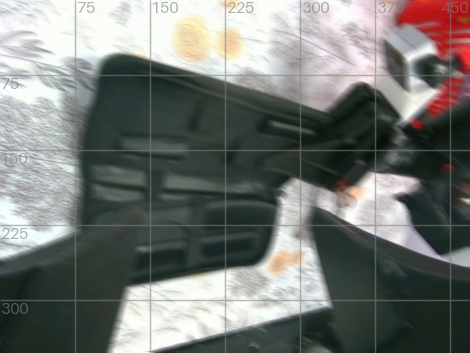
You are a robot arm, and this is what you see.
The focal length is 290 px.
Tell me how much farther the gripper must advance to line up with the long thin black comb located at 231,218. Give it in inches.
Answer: 3.5
